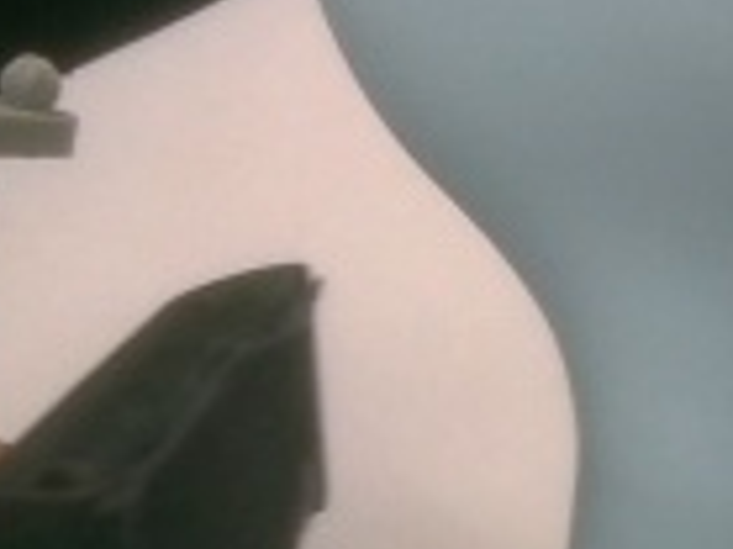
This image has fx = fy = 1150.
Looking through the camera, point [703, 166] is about 0.075 metres away.
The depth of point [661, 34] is 0.073 metres.
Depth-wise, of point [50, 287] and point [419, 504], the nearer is point [419, 504].
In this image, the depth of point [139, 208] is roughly 0.377 metres.
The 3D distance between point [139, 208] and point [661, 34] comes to 0.316 metres.
